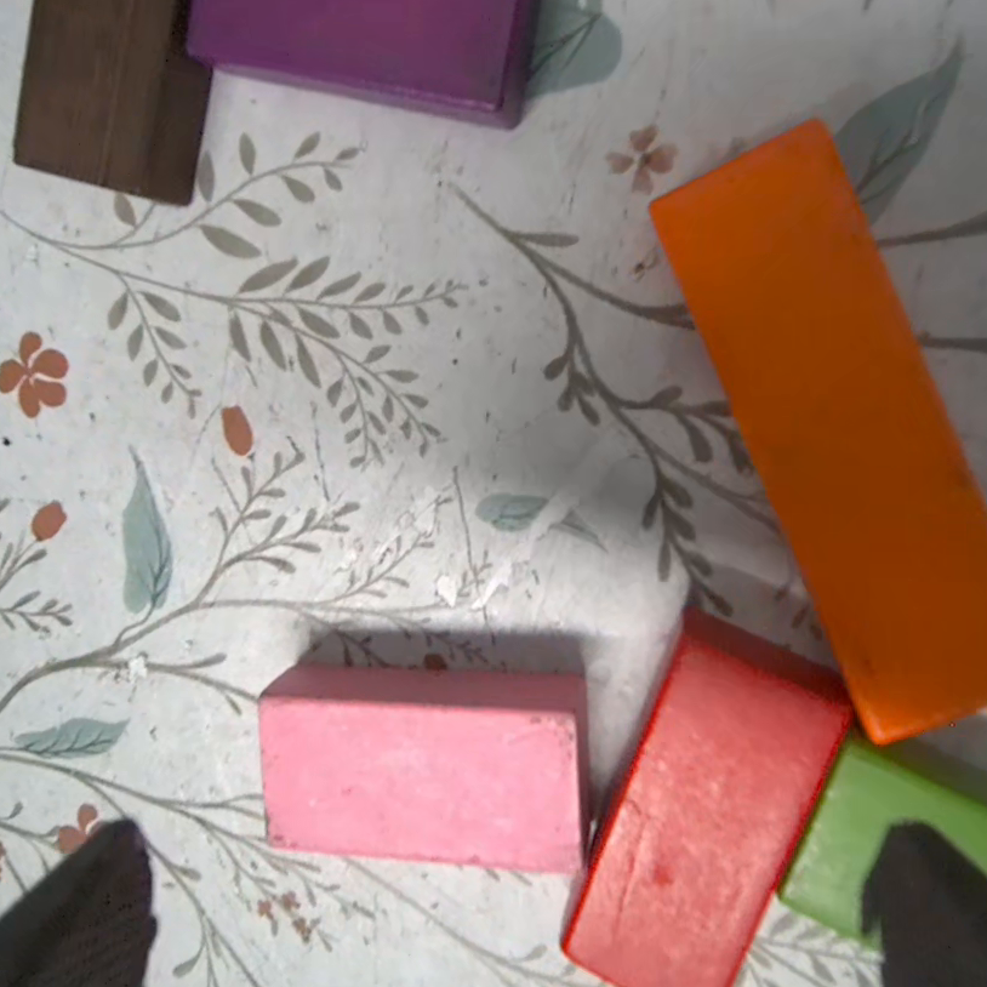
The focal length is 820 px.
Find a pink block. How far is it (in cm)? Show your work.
Location: (409, 763)
Edges: (262, 763), (581, 774)
Apparent size = √((581 - 262)² + (774 - 763)²) = 319 px
True size ≈ 6.0 cm
Distance = focal length × true size / apparent size = 820 × 6.0 / 319 = 15.4 cm
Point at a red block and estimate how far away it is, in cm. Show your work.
Location: (748, 723)
Edges: (622, 786), (789, 860)
Apparent size = √((789 - 622)² + (860 - 786)²) = 183 px
True size ≈ 2.9 cm
Distance = focal length × true size / apparent size = 820 × 2.9 / 183 = 13.0 cm
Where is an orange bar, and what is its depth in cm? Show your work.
Location: (765, 232)
Edges: (735, 160), (966, 715)
Apparent size = √((966 - 735)² + (715 - 160)²) = 601 px
True size ≈ 8.8 cm
Distance = focal length × true size / apparent size = 820 × 8.8 / 601 = 12.0 cm
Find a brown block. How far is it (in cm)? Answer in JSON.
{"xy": [118, 91], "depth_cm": 14.8}
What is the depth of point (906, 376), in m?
0.125
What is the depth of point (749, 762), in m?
0.135
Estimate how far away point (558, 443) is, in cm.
15.2
